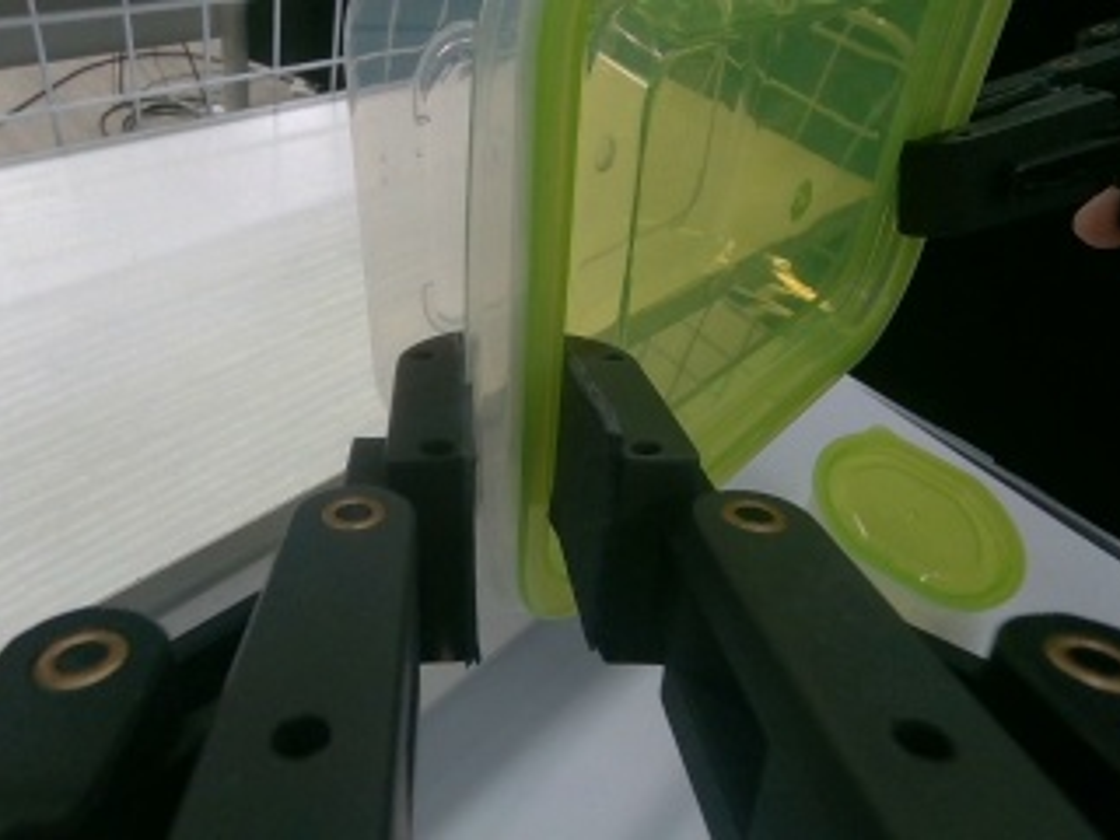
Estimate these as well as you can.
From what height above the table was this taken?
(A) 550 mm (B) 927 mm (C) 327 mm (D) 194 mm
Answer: C
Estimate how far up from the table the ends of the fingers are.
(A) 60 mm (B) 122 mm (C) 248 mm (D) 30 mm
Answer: C
